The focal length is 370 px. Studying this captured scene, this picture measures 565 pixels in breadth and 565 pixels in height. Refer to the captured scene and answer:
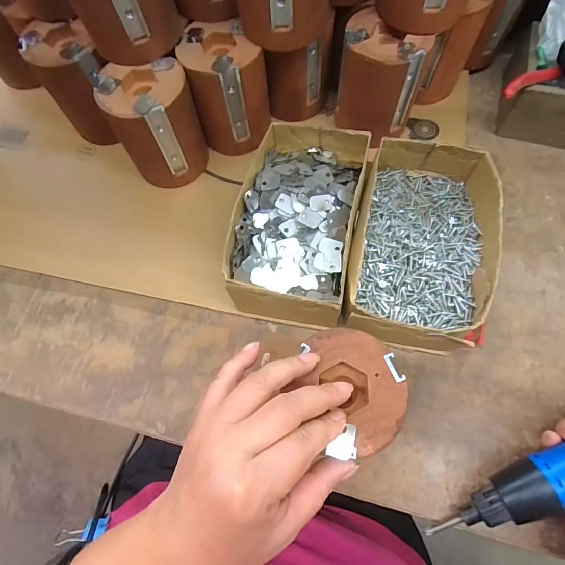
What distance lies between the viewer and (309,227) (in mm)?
332

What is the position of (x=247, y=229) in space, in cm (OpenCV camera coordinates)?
(-3.2, -4.8, 33.4)

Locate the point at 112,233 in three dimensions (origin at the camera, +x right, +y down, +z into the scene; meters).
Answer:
(-0.181, -0.052, 0.394)

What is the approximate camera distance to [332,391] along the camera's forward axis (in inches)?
8.33

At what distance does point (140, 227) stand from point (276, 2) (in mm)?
241

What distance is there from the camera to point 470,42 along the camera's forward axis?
0.371 meters

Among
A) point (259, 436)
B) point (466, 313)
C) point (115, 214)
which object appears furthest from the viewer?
point (115, 214)

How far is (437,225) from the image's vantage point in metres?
0.352

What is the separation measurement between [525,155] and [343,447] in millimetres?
383

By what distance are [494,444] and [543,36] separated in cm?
39.5

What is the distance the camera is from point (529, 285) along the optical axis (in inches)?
13.80

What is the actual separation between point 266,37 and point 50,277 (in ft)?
1.022

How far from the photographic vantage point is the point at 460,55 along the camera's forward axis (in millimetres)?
381

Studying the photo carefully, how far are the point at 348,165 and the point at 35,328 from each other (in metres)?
0.345

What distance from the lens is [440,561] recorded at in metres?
0.831

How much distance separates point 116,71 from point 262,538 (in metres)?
0.365

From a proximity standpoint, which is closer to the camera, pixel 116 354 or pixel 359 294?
pixel 359 294

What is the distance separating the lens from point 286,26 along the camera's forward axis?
0.306 metres

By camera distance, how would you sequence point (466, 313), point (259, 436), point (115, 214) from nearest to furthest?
point (259, 436) → point (466, 313) → point (115, 214)

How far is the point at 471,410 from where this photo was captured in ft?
1.048

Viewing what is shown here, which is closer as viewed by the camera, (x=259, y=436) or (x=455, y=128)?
(x=259, y=436)

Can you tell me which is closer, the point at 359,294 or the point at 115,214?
the point at 359,294

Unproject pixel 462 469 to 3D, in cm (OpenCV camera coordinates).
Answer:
(14.6, 15.1, 29.9)
